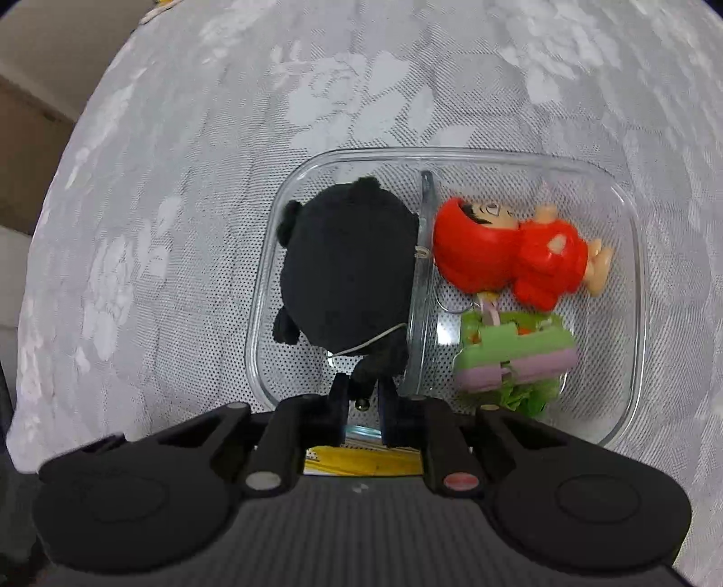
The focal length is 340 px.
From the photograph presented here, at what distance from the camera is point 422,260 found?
152 mm

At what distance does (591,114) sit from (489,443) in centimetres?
24.5

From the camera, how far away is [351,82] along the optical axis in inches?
8.87

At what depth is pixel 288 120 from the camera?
232mm

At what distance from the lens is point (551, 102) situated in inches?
7.21

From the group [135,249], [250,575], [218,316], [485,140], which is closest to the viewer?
[250,575]

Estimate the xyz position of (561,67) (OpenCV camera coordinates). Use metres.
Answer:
(0.162, -0.195, 0.184)

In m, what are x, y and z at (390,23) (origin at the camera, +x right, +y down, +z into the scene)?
(0.026, -0.266, 0.229)

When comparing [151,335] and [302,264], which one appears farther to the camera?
[151,335]

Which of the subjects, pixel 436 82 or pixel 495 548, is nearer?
pixel 495 548

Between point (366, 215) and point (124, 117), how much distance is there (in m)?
0.414

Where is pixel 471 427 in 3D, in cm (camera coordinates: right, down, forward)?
(3.0, 3.4, 8.6)

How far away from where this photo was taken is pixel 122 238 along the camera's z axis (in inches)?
10.27

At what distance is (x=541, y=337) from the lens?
0.126 meters

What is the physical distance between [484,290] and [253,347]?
0.145 meters

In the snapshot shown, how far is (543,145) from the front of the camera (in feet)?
0.595

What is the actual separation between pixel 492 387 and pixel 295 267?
0.343ft

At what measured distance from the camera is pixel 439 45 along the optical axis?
0.698 feet

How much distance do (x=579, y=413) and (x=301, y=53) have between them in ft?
1.181

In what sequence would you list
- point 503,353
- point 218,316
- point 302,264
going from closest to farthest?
point 503,353
point 302,264
point 218,316

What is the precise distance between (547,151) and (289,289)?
0.605ft

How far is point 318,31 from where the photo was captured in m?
0.247

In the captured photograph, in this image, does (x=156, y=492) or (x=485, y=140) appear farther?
(x=485, y=140)
